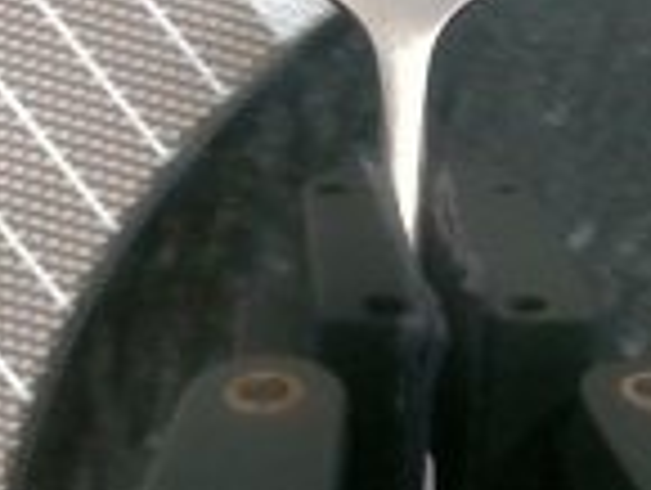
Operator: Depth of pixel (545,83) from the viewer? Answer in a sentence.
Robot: The z-distance from the camera to pixel (545,83) is 134 millimeters.
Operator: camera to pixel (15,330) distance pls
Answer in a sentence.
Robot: The z-distance from the camera to pixel (15,330) is 141 millimeters.
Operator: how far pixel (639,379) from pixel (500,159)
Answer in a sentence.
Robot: Measured point to point, pixel (639,379) and pixel (500,159) are 57 millimeters apart.
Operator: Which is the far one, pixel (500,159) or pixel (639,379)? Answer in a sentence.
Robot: Between pixel (639,379) and pixel (500,159), the one that lies farther from the camera is pixel (500,159).
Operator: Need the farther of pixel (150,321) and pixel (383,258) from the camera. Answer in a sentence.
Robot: As for pixel (150,321) and pixel (383,258), the farther away is pixel (150,321).
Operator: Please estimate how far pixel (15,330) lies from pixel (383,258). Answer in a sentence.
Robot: The actual distance between pixel (15,330) and pixel (383,258) is close to 70 millimeters.
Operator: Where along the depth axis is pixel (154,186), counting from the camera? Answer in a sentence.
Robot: In camera coordinates, pixel (154,186) has a depth of 123 millimeters.
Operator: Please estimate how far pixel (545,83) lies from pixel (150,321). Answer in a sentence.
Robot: The distance from pixel (545,83) to pixel (150,321) is 62 millimeters.
